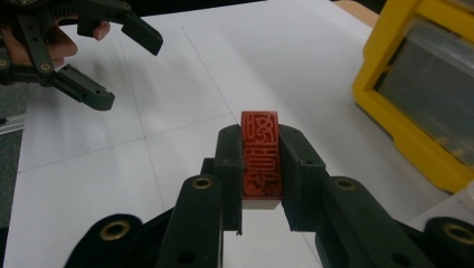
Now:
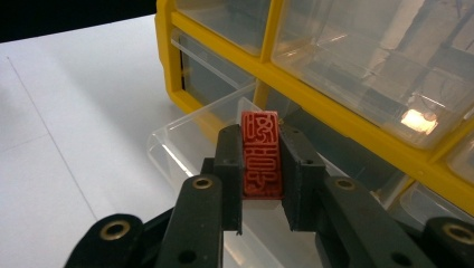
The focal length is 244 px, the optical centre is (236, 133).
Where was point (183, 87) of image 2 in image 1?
[376, 87]
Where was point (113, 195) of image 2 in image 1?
hidden
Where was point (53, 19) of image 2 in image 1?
out of view
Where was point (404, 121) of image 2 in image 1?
out of view
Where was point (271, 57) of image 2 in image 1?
out of view
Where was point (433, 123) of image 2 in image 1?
out of view
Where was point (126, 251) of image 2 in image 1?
on the gripper
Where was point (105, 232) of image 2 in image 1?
on the gripper
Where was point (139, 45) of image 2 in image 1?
[299, 28]
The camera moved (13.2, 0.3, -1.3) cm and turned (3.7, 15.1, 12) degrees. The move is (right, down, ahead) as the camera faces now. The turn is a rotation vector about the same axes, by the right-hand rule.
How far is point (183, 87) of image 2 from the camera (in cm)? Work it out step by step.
In image 1: (376, 87)
Lens distortion: small
Corrected for the turn = (376, 87) rotated by (-3.7, -15.1, -12) degrees = (290, 88)
Parallax in x = 290 - 183 = 107 px
Pixels from centre = 290 - 236 = 54 px
Depth = (focal length · move right - pixels from centre · move ahead) / parallax = (244 · 13.2 - 54 · (-1.3)) / 107 = (3220.8 - (-70.2)) / 107 = 3291 / 107 = 30.8 cm
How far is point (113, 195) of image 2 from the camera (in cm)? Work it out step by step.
In image 1: hidden, so can't triangulate
Depth ≈ 22.6 cm
